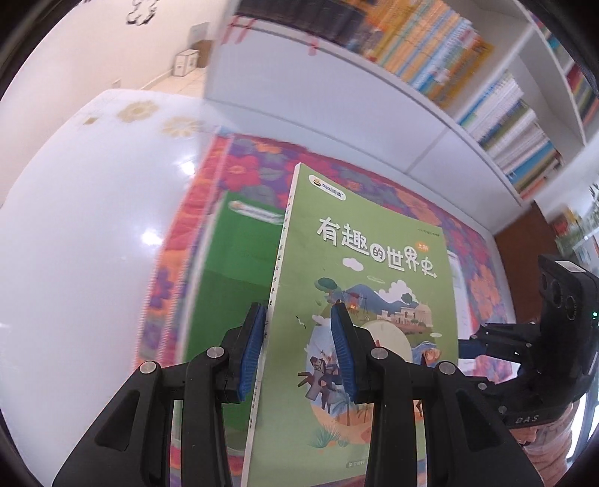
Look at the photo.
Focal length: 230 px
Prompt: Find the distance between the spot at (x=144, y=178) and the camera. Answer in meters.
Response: 0.234 meters

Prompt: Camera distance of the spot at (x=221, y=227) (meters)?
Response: 0.194 meters

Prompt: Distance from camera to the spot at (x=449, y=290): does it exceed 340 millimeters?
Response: no

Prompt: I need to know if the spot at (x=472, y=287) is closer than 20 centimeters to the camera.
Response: no

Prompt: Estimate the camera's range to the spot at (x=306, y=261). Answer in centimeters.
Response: 14.1 centimeters

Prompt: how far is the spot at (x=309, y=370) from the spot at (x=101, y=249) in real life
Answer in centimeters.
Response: 22.9 centimeters

